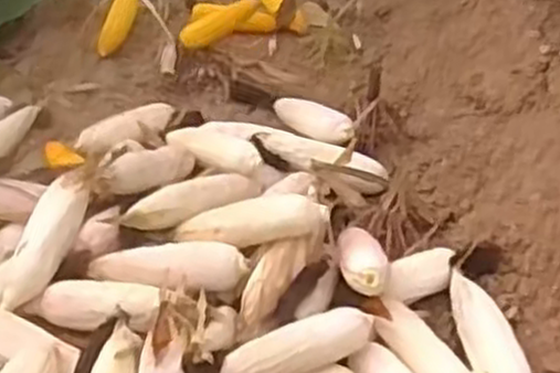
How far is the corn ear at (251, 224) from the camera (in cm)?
109.4
